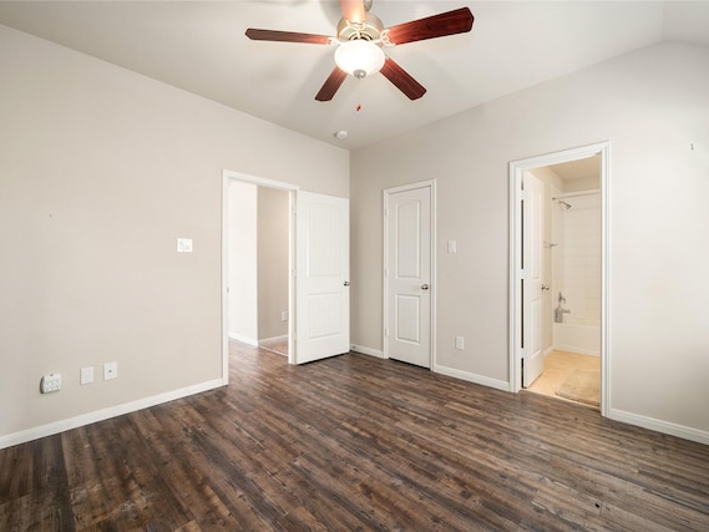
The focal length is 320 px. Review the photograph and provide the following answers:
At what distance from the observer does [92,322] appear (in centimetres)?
258

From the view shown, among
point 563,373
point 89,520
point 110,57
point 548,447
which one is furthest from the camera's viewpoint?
point 563,373

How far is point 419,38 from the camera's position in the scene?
1726 millimetres

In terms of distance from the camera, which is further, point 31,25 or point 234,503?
point 31,25

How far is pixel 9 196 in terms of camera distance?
228 centimetres

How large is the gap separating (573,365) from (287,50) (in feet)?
14.1

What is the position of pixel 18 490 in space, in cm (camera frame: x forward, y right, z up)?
(181, -178, -119)

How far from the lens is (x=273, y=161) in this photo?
12.0 feet

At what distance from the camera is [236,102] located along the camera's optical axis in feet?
10.5

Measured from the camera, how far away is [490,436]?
2.20m

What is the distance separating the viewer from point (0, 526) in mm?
1556

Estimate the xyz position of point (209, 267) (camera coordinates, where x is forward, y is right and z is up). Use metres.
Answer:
(3.19, -1.39, -0.01)

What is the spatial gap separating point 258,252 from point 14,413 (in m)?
2.90

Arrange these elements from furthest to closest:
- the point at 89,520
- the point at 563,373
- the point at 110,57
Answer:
the point at 563,373
the point at 110,57
the point at 89,520

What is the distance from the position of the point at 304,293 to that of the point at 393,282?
1.09 m

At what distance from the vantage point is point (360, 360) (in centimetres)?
403

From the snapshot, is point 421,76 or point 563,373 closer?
point 421,76

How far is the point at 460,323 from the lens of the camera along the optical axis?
3333 mm

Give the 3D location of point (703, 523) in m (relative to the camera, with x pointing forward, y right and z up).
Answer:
(1.42, 1.62, -1.20)

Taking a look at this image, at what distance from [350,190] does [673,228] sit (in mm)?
3380

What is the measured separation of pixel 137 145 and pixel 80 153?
39cm

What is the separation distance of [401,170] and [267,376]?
9.19 feet
